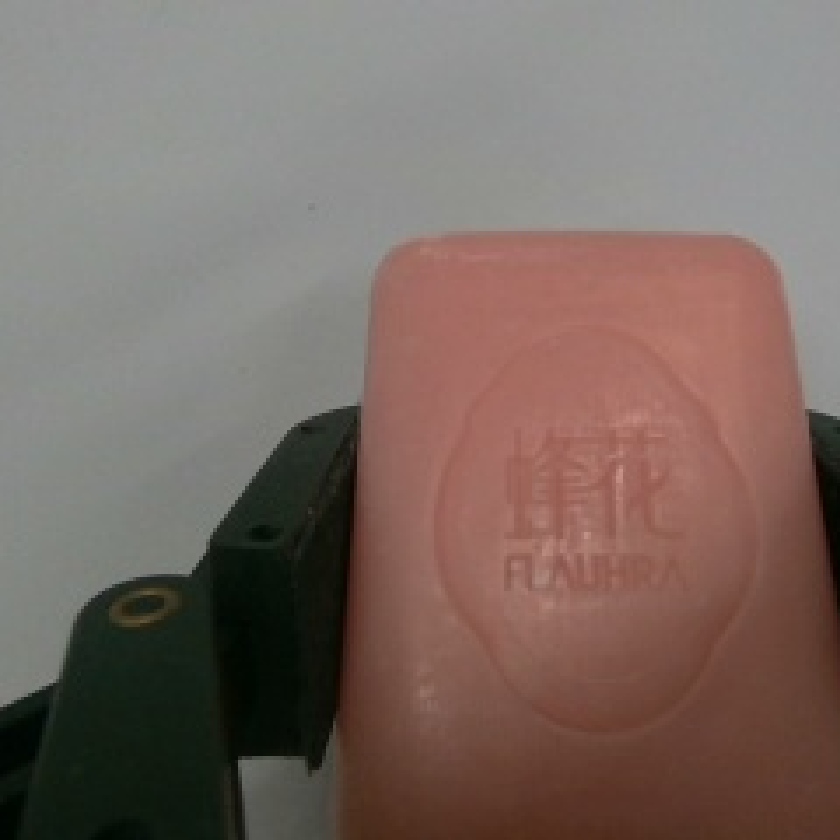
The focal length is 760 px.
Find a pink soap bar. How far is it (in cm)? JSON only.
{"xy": [596, 691], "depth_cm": 6.6}
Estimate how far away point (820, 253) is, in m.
0.135
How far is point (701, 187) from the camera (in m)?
0.140
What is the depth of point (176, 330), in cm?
12.7
